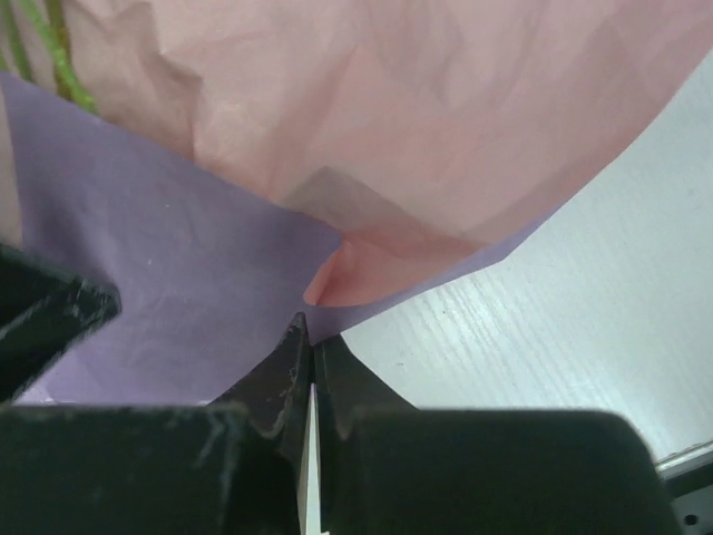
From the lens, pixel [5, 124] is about 218mm away.
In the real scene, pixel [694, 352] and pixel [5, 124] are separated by 348mm, point to point.
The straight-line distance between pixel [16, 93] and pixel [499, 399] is 276mm.
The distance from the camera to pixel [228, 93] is 203mm.
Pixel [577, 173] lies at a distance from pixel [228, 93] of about 156mm.
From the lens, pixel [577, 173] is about 217mm away.
